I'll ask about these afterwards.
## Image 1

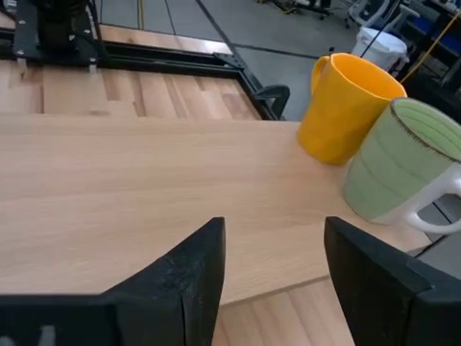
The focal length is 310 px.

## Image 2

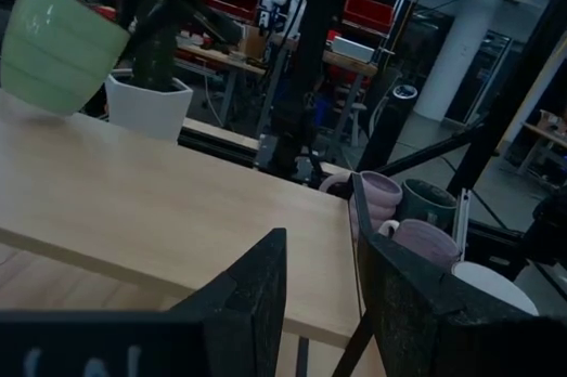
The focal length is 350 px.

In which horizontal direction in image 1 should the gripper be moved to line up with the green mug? Right.
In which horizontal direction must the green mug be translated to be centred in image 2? Right.
